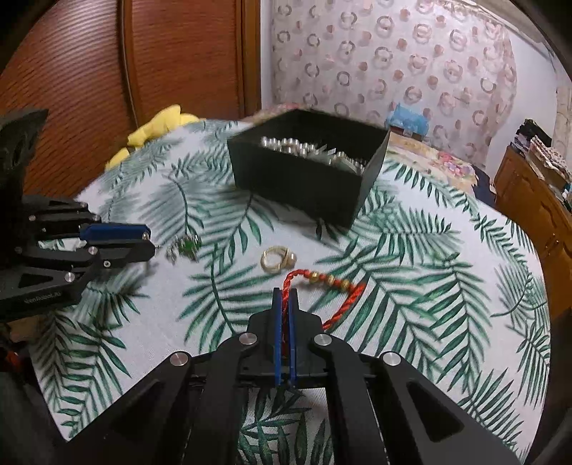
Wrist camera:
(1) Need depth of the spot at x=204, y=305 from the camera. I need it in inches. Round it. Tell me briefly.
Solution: Looking through the camera, the spot at x=204, y=305 is about 5 in away.
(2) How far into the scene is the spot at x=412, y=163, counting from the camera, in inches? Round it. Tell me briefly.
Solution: Relative to the camera, the spot at x=412, y=163 sits at a depth of 35 in.
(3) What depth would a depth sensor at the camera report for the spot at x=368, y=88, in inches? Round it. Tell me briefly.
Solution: The spot at x=368, y=88 sits 59 in from the camera.
